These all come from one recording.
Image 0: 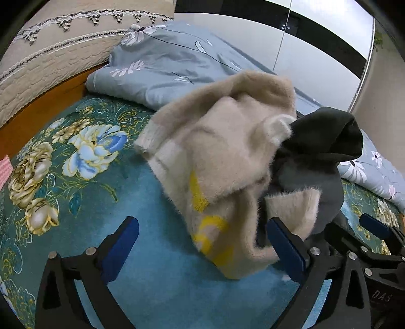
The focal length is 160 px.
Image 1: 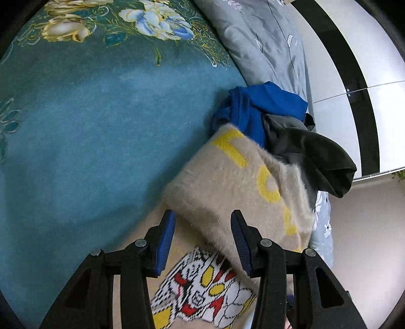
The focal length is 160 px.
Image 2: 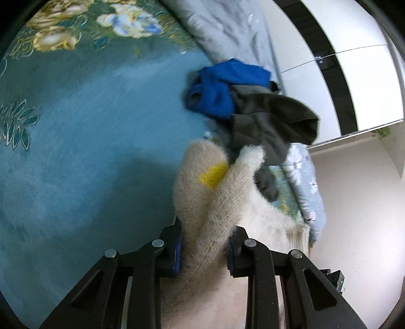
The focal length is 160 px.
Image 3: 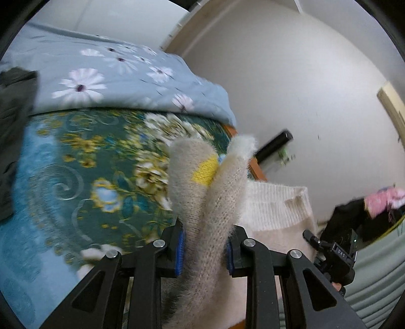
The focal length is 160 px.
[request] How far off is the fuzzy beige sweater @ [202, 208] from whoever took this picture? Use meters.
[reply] 0.114
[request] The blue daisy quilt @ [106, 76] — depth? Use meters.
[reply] 0.414
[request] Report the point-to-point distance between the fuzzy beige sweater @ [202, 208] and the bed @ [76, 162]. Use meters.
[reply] 0.358
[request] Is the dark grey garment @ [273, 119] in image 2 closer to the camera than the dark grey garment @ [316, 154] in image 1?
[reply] Nope
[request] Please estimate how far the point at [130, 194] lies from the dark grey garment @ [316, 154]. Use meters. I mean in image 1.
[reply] 0.321
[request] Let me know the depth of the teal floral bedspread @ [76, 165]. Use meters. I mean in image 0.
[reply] 0.273
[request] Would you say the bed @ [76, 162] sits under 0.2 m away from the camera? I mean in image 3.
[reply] Nope
